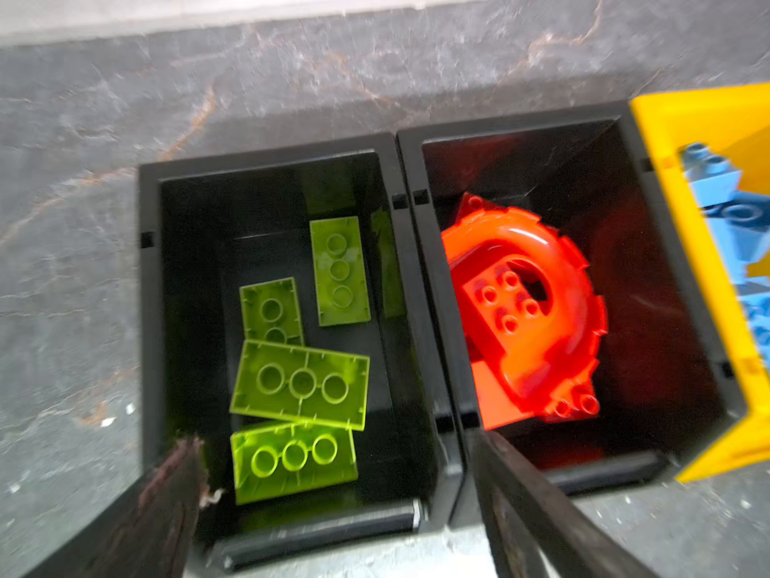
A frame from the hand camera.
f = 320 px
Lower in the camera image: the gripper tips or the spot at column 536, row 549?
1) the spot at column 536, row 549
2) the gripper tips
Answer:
1
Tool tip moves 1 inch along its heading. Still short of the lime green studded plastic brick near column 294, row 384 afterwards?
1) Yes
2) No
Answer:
1
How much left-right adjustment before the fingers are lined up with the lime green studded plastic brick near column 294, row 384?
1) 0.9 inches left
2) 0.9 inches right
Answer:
1
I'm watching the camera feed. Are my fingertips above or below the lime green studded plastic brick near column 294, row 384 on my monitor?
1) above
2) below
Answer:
2
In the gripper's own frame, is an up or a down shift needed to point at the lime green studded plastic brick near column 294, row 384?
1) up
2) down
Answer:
2
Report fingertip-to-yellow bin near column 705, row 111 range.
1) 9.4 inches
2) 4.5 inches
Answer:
1
